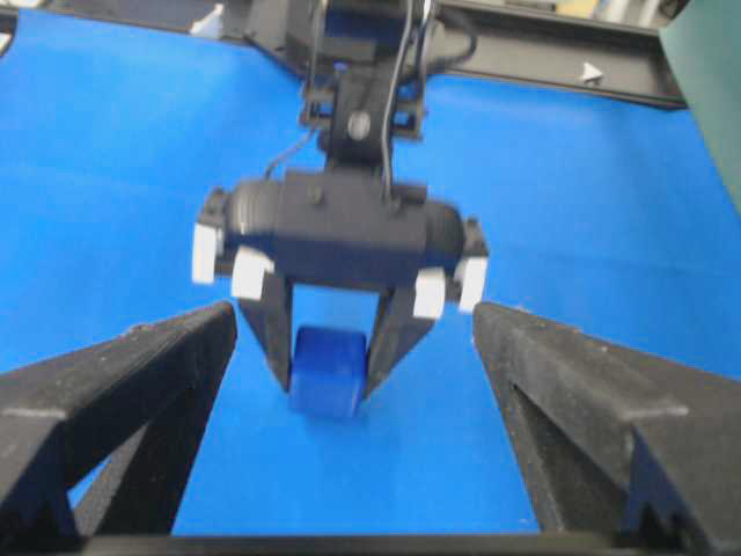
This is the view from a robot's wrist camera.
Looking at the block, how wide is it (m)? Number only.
0.038
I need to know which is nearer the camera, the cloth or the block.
block
